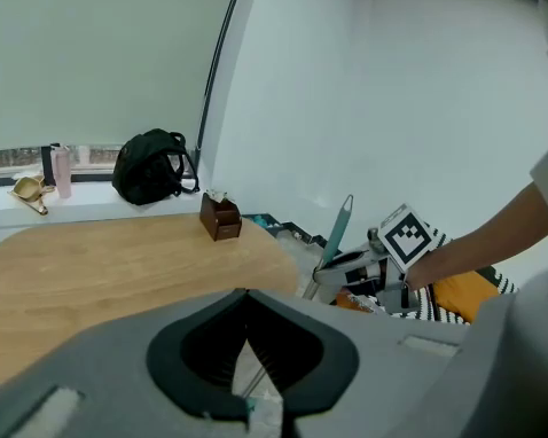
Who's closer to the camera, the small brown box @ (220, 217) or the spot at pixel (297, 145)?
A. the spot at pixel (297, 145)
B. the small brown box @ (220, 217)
B
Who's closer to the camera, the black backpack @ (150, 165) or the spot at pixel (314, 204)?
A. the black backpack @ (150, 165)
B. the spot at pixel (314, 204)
A
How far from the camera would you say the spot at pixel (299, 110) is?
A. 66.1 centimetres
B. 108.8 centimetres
B
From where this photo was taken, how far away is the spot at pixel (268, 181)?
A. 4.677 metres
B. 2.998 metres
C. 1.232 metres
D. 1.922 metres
C
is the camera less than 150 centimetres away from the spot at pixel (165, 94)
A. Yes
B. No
A
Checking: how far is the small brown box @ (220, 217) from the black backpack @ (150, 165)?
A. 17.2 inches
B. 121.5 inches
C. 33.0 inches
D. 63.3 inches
A
